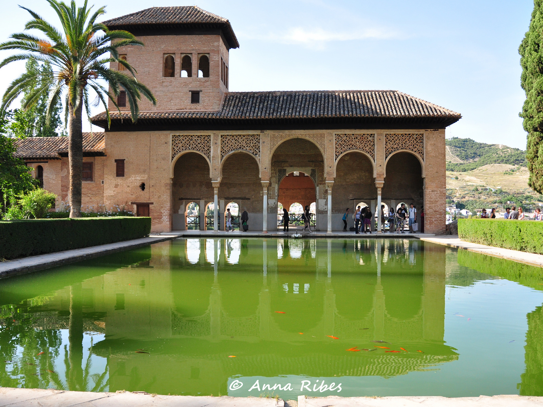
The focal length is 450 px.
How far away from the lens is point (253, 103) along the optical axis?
22.7 m

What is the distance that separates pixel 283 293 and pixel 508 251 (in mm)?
8765

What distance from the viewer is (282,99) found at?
22895mm

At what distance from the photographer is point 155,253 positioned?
12448mm

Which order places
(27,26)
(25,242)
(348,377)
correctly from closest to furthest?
(348,377)
(25,242)
(27,26)

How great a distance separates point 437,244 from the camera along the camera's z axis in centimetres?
1591

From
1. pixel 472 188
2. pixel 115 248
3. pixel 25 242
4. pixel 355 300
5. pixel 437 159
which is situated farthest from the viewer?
pixel 472 188

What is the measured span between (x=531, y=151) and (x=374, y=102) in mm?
8699

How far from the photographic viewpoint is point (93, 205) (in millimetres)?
22871

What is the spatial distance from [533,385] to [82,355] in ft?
11.0

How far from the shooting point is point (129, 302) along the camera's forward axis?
5662 mm

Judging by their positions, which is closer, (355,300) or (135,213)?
(355,300)

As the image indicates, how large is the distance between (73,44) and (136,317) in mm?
13635

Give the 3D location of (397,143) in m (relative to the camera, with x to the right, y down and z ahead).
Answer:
(6.03, -2.89, 21.23)

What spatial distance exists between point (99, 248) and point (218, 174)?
32.5 ft

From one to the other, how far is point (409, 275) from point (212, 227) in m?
20.1

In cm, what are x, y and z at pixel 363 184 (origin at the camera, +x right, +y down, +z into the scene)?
(500, -101, 2410)

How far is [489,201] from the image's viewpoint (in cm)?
6372

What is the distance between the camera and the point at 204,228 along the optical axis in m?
24.3

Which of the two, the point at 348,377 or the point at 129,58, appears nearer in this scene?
the point at 348,377

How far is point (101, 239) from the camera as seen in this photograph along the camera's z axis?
46.3 ft

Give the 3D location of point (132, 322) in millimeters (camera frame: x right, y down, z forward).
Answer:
(-1458, 1250, 4713)

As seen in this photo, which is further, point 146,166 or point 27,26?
point 146,166
